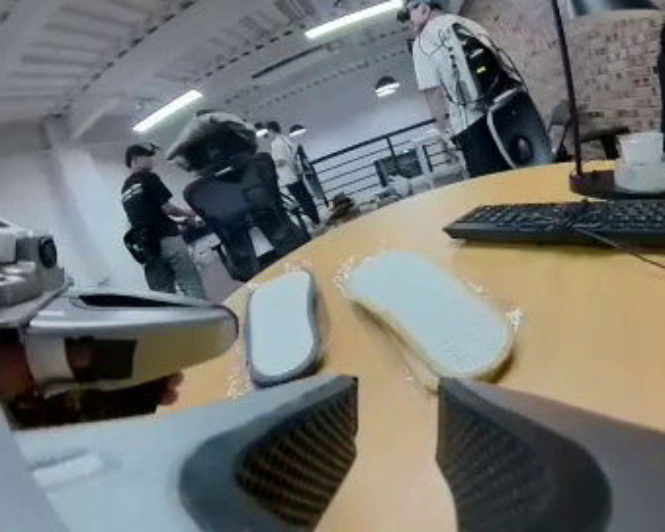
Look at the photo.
10 cm — is the cream slipper at (425, 306) closer than that to the camera? True or false? False.
Who's closer to the camera, the point at (337, 139) or the point at (433, 204)? Reply in plain English. Closer: the point at (433, 204)
Measure the straight-line distance from the point at (351, 57) to the cream slipper at (425, 306). Reply in plain English. I get 530.6 cm.
The point at (351, 57) is how far from the camera? Reply in plain English. It's roughly 425.9 cm from the lens.
Say the depth of the point at (323, 302). Reply in plain English. 46.5 cm from the camera.
Camera-to-point at (276, 38) range? Reply in plain English. It's roughly 385.8 cm from the lens.
